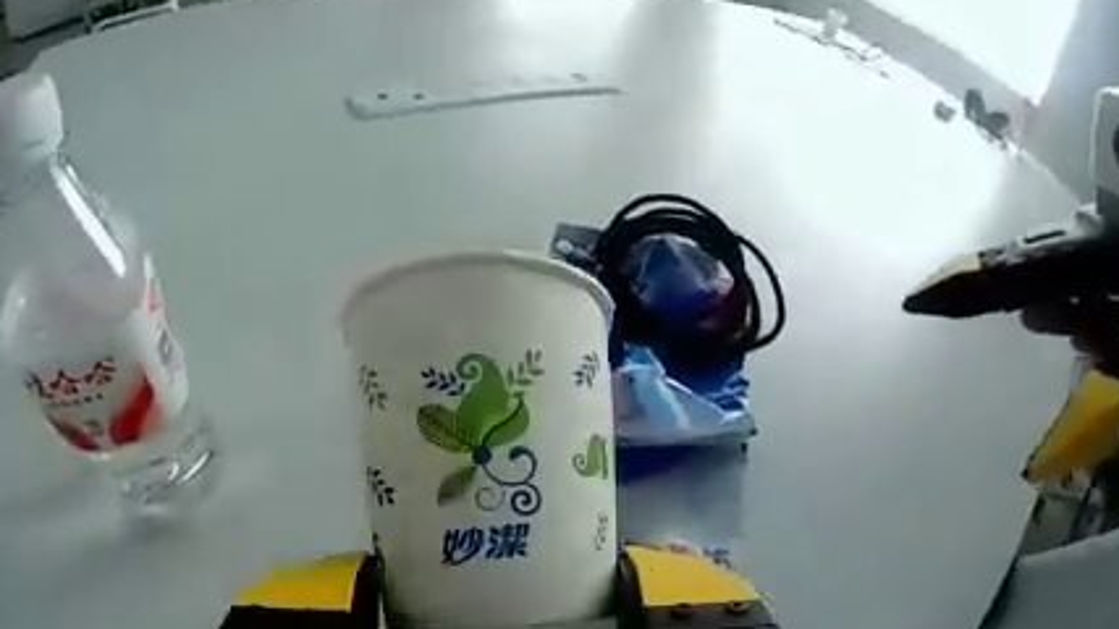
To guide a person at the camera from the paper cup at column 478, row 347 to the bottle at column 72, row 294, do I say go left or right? left
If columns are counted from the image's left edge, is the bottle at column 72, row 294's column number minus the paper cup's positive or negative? negative
